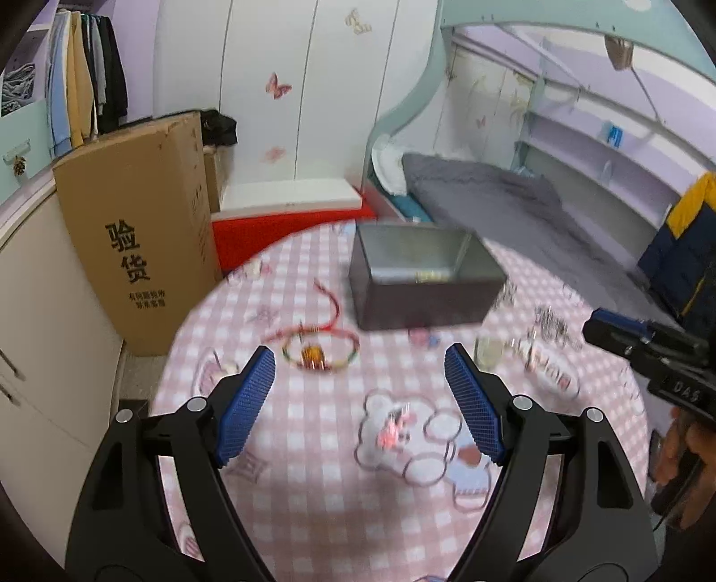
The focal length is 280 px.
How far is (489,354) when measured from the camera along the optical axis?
9.94 inches

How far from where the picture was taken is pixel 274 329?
0.244 metres

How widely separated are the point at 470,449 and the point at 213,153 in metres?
1.152

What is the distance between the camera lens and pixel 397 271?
0.335 metres

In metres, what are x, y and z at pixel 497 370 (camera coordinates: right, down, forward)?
(0.135, 0.093, 0.237)

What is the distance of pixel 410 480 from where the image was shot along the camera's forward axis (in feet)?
0.506

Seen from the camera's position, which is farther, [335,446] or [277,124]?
[277,124]

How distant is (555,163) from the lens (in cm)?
142.2

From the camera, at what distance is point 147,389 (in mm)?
761

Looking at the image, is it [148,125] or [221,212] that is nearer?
[148,125]

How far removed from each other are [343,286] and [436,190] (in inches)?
38.05

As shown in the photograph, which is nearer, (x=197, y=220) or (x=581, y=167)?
(x=197, y=220)

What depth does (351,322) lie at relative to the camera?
26.6 cm

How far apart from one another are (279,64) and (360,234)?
3.992 feet

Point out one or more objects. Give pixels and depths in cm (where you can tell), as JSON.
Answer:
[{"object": "red bench", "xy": [287, 224], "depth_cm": 112.8}, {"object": "red cord bracelet", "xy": [322, 345]}, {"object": "round pink checked table", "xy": [313, 470], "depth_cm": 15.4}, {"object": "tall cardboard box", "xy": [143, 233], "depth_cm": 59.1}, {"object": "grey metal box", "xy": [425, 278]}]

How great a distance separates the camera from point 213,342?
0.721 feet

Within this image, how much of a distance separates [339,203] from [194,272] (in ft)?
2.312

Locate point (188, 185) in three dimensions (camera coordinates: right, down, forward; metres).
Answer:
(-0.471, -0.248, 0.623)
